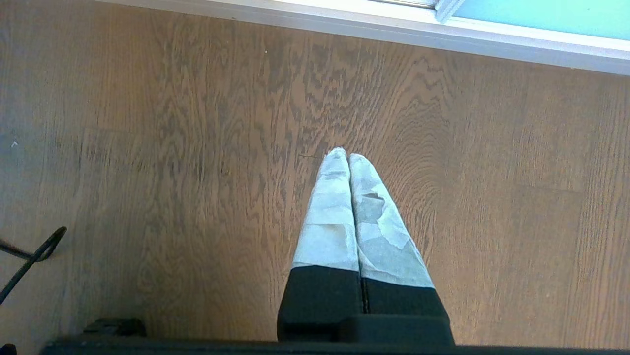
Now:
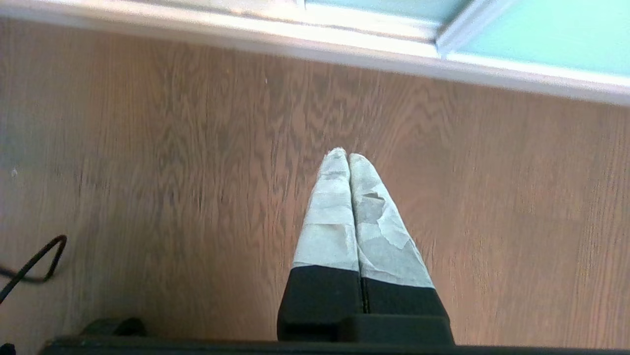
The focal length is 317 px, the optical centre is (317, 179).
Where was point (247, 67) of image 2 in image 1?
[247, 38]
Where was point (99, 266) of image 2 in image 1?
[99, 238]
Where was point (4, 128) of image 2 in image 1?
[4, 100]
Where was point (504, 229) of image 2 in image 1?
[505, 200]
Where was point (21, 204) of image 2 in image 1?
[21, 176]
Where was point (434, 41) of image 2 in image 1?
[433, 6]
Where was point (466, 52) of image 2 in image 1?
[465, 16]
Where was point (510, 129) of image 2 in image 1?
[510, 99]
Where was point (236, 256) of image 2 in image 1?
[237, 227]
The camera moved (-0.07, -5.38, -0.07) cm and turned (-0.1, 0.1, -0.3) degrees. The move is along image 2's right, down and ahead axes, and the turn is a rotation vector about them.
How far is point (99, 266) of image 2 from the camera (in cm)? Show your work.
In image 1: (99, 238)
Lens distortion: small
With the camera's turn undone = (99, 238) rotated by (0.1, -0.1, 0.3) degrees = (98, 236)
Shift in y = 236 - 266 = -30 px
Pixels from centre = 236 - 179 = 57 px
Depth = (focal length × move down - pixels from centre × move ahead) / shift = (317 × (-5.38) - 57 × (-0.07)) / (-30) = (-1705.46 - (-3.99)) / (-30) = -1701.47 / (-30) = 56.7 cm
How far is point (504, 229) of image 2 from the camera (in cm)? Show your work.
In image 1: (505, 200)
Lens distortion: small
With the camera's turn undone = (505, 200) rotated by (0.1, -0.1, 0.3) degrees = (504, 200)
Shift in y = 200 - 229 = -29 px
Pixels from centre = 200 - 179 = 21 px
Depth = (focal length × move down - pixels from centre × move ahead) / shift = (317 × (-5.38) - 21 × (-0.07)) / (-29) = (-1705.46 - (-1.47)) / (-29) = -1703.99 / (-29) = 58.8 cm
